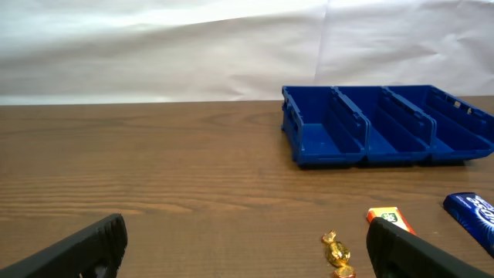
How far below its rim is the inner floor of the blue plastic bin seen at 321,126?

0.080 meters.

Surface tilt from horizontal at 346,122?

90 deg.

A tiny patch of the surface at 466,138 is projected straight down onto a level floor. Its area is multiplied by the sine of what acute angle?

4 deg.

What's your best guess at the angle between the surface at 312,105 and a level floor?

90 deg.

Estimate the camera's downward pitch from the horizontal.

32 deg.

